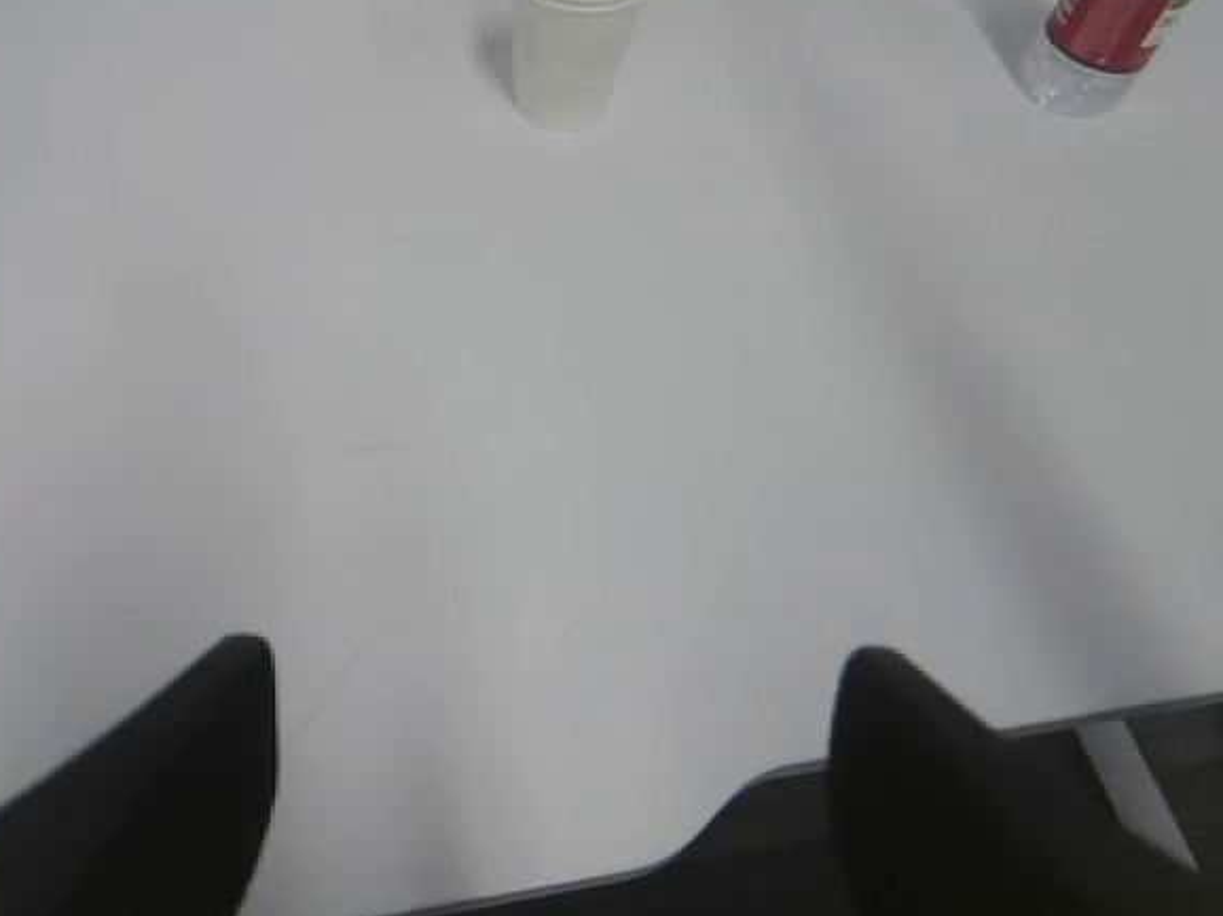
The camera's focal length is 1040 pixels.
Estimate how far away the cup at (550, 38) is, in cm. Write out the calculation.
Real span ≈ 5.7 cm
Edges: (508, 38), (629, 38)
Span in pixels = 629 - 508 = 121 px
Distance from the camera = focal length * real span / span in pixels = 1040 * 5.7 / 121 = 49.0 cm
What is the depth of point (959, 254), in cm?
48.0
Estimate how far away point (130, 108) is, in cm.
48.4
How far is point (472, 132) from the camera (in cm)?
49.9
